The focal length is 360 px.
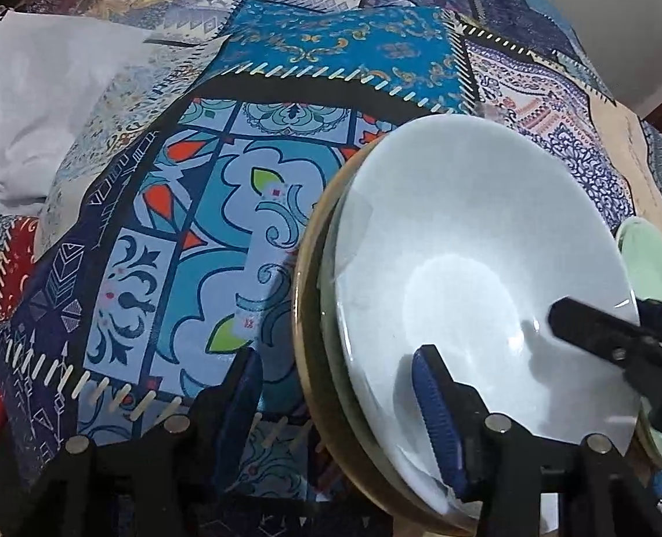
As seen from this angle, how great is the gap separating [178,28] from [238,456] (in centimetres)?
41.7

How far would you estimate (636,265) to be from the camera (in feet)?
0.633

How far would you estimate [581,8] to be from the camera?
104.6cm

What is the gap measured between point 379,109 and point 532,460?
0.629 ft

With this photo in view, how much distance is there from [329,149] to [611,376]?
17.3cm

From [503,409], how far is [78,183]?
25.4 cm

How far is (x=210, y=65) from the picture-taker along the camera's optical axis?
0.827 ft

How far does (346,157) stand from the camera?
0.171 meters

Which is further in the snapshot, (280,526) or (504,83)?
(504,83)

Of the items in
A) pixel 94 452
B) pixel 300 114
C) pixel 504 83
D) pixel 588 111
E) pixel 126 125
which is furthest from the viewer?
pixel 588 111

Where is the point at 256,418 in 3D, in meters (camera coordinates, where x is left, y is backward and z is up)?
(0.027, -0.120, -0.055)

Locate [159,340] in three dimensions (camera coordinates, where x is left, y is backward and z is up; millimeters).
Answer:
(66, -123, -28)

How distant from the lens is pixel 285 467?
4.46 inches

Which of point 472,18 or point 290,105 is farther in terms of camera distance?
point 472,18

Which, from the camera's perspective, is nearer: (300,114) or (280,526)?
(280,526)

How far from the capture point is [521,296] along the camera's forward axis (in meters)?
0.146

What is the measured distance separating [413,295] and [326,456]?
2.73 inches

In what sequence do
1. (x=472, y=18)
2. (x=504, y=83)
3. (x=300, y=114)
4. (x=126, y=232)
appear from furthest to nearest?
(x=472, y=18), (x=504, y=83), (x=300, y=114), (x=126, y=232)

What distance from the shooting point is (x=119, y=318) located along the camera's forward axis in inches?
4.83

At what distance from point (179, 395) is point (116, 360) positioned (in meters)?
0.029

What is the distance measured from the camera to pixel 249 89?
0.624 ft

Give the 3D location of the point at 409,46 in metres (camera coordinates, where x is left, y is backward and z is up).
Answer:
(-0.061, -0.236, 0.174)

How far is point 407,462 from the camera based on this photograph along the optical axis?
82 mm
